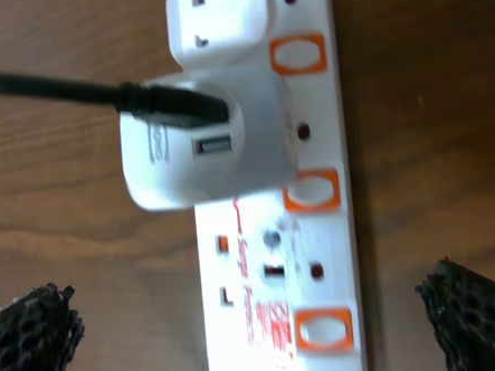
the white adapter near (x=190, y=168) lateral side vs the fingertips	Left.
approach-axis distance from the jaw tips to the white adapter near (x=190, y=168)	43 millimetres.
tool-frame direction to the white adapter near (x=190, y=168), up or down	Up.
